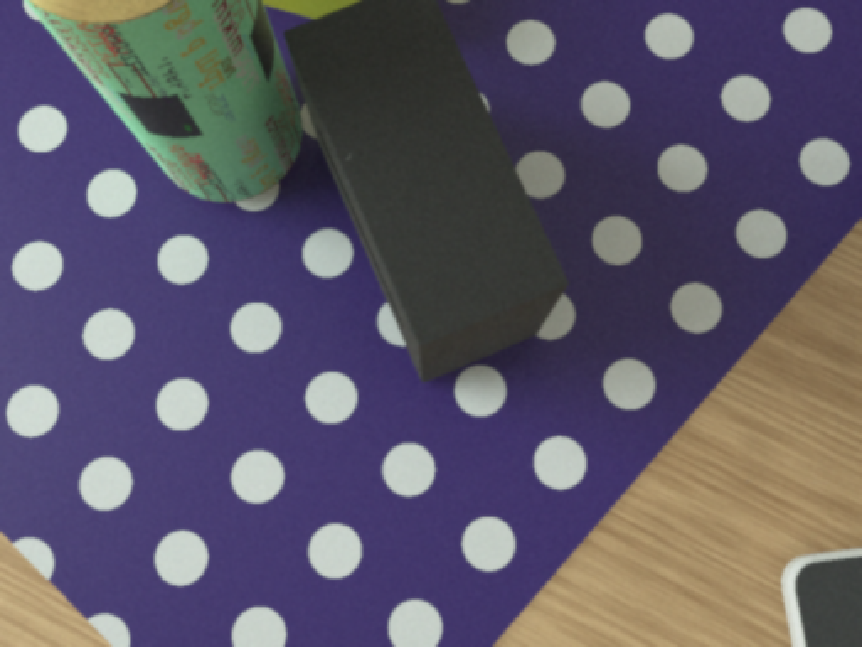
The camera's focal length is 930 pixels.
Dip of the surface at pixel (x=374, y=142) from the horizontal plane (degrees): 0
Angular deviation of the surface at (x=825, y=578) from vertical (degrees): 90
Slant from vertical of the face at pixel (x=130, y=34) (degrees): 0
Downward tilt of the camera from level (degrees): 79
